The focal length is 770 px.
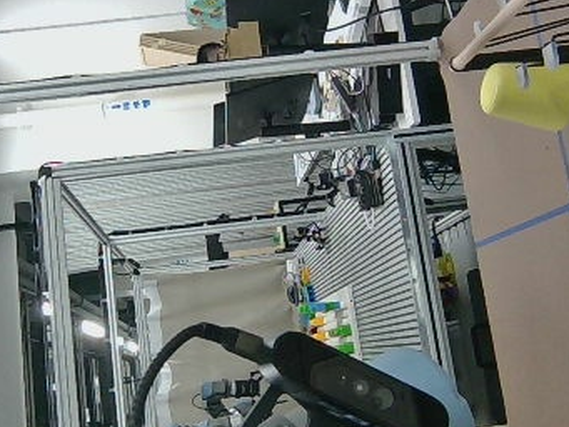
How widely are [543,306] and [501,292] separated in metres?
0.161

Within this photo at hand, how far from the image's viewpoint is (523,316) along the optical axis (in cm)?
128.2

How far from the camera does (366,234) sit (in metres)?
2.543

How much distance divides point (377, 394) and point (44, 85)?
127.2cm

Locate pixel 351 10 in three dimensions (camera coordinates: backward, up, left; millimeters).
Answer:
(-2522, 662, -216)

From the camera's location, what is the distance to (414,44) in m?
1.494

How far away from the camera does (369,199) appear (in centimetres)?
232.5

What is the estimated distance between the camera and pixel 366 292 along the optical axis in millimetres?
2655

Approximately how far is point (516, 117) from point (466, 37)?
1.743ft

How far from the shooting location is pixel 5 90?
4.751 ft

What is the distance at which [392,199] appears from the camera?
2.162 m

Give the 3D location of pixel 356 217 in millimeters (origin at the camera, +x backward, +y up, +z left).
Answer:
(-2649, -14, -243)

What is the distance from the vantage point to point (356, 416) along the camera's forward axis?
0.347 meters

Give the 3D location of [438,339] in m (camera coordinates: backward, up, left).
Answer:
(-2.042, -0.328, -0.398)

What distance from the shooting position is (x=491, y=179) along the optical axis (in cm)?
133.5
